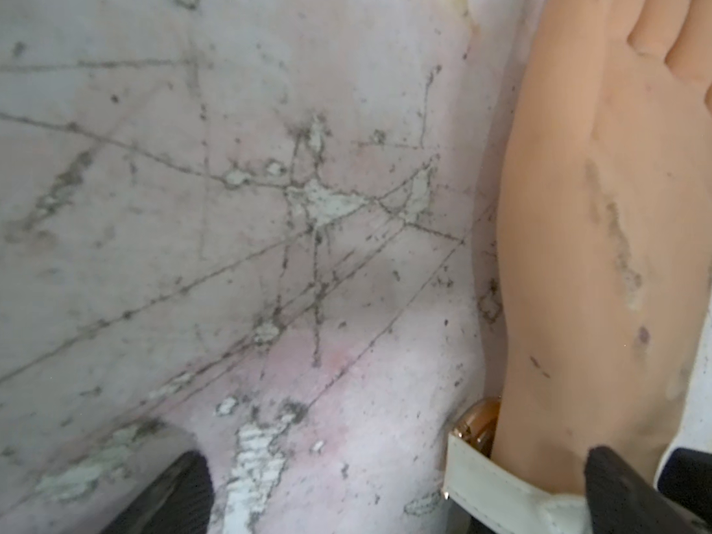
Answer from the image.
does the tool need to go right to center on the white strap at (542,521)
Yep.

